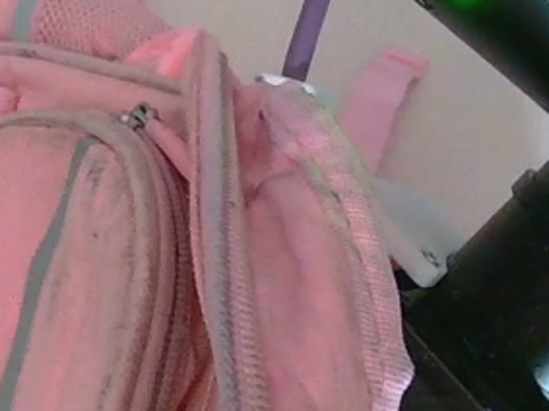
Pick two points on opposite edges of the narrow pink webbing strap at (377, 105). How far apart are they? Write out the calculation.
Physical size ≈ 2.8 cm
Endpoints: (349, 91), (396, 114)
Apparent size = √((396 - 349)² + (114 - 91)²) = 52 px
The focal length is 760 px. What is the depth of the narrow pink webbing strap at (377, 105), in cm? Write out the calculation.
Depth = focal length · physical size / apparent size = 760 · 2.8 / 52 = 40.9 cm
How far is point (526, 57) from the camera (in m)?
0.151
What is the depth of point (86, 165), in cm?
17.6
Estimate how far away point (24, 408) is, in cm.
16.4
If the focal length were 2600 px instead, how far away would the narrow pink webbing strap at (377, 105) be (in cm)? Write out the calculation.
Depth = focal length · physical size / apparent size = 2600 · 2.8 / 52 = 140.0 cm
